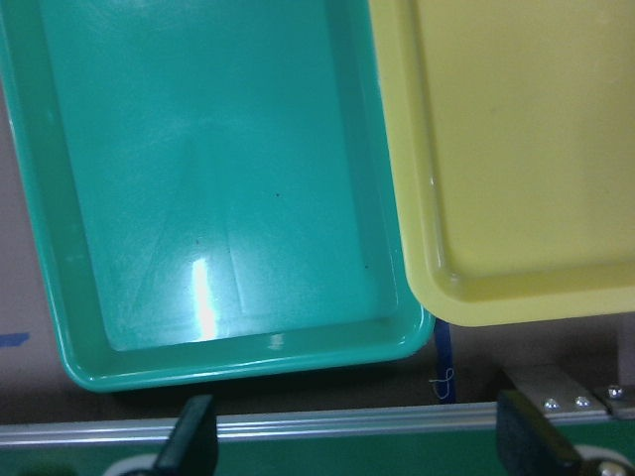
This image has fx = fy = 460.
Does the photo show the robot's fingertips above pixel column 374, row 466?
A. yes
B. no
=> A.
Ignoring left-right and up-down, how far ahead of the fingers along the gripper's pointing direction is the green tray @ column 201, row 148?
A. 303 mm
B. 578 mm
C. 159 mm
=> C.
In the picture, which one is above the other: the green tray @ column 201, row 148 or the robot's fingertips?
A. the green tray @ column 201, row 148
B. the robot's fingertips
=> A.
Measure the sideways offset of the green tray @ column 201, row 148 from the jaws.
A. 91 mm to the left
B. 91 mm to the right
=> A.
